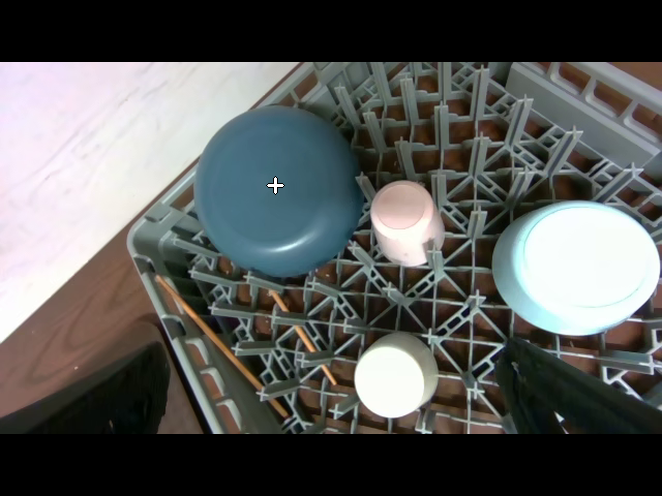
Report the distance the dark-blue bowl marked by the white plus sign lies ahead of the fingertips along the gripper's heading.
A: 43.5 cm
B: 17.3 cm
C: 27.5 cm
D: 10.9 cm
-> C
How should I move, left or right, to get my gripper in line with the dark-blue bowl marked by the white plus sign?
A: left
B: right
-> A
